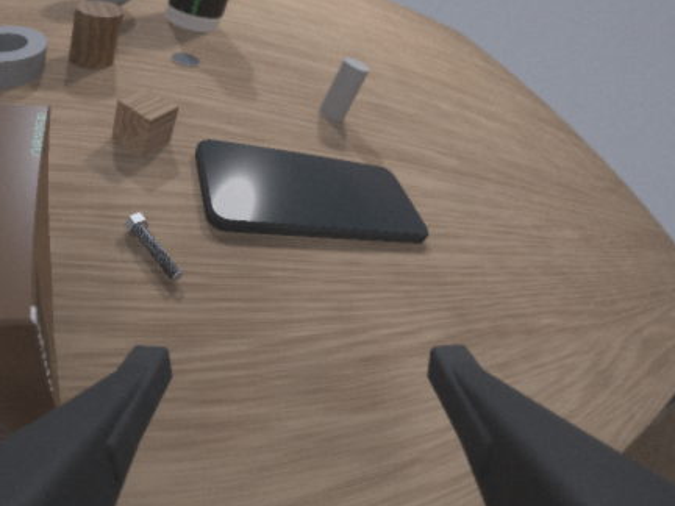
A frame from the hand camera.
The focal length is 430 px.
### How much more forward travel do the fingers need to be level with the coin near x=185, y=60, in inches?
10.4 in

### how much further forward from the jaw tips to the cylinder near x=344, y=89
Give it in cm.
26.3 cm

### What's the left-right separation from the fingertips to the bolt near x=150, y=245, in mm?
left by 63 mm

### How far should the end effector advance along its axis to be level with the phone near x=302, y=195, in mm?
160 mm

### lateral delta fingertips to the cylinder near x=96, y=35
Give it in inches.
left by 5.4 in

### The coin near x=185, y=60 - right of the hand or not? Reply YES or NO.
NO

